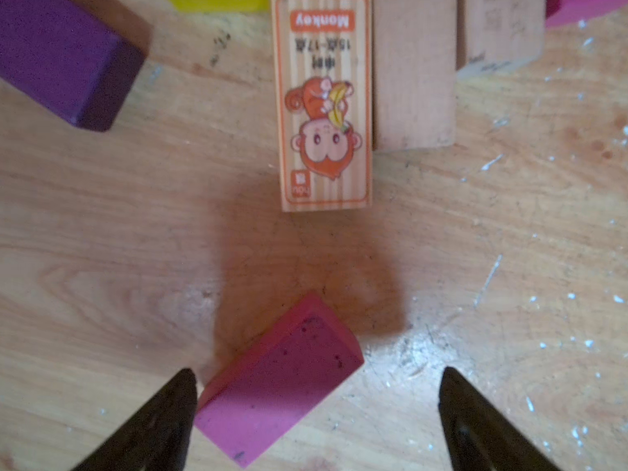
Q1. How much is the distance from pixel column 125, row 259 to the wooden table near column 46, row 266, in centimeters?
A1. 2.9 cm or so.

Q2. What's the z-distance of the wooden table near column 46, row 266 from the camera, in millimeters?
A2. Depth: 103 mm.

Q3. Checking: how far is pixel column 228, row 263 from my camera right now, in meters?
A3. That's 0.104 m.

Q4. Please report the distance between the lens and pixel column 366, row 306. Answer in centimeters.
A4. It's roughly 10.9 cm from the lens.

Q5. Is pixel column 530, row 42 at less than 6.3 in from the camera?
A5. Yes

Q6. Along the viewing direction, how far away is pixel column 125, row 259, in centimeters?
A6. Maybe 10.3 cm.

